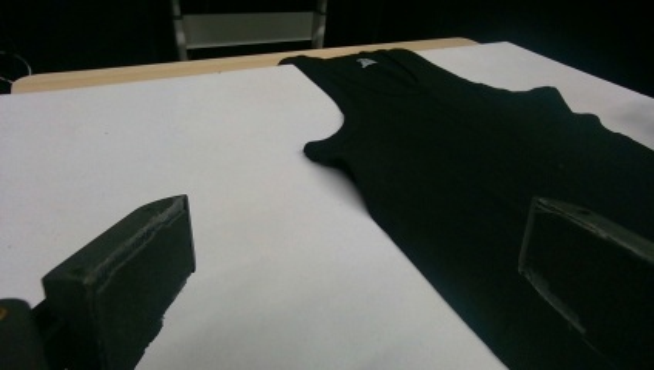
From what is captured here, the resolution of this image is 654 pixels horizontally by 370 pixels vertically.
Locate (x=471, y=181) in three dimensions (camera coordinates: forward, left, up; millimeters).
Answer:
(289, -125, 4)

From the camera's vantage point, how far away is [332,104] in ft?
1.225

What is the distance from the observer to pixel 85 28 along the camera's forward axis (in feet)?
3.955

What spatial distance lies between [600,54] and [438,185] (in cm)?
63.2

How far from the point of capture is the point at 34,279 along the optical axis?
0.579 ft

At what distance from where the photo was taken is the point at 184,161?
10.48 inches

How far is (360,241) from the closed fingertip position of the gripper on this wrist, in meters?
0.117

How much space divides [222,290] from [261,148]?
14.0 centimetres

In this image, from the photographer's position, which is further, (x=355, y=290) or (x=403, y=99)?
(x=403, y=99)

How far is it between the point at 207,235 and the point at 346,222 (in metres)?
0.093

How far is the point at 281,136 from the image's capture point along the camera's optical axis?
31.1 cm

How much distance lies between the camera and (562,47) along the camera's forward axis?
71.3cm

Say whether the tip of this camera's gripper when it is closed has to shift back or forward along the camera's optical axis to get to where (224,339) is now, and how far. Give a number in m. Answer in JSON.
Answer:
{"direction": "forward", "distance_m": 0.052}

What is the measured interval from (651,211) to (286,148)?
32.3cm

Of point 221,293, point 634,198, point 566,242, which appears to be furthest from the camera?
point 634,198

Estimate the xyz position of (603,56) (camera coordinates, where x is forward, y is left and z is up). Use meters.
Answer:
(0.646, -0.538, 0.251)

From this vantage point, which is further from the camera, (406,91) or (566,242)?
(406,91)

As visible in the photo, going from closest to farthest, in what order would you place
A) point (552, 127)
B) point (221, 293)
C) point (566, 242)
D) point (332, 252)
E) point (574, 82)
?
point (566, 242)
point (221, 293)
point (332, 252)
point (552, 127)
point (574, 82)

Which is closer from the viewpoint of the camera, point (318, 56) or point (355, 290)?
point (355, 290)

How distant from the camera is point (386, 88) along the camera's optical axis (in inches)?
16.50

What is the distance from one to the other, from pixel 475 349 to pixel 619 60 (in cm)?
72.4

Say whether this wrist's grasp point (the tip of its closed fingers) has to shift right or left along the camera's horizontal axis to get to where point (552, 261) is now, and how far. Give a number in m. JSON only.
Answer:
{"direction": "right", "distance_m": 0.044}

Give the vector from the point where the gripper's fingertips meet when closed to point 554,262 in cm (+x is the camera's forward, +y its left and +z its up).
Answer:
(-3.5, -4.4, -1.1)

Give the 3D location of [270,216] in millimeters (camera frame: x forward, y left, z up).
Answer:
(233, 39, -22)

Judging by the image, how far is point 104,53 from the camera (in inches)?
50.56

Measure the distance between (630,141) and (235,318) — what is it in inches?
18.44

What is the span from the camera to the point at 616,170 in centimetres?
33.2
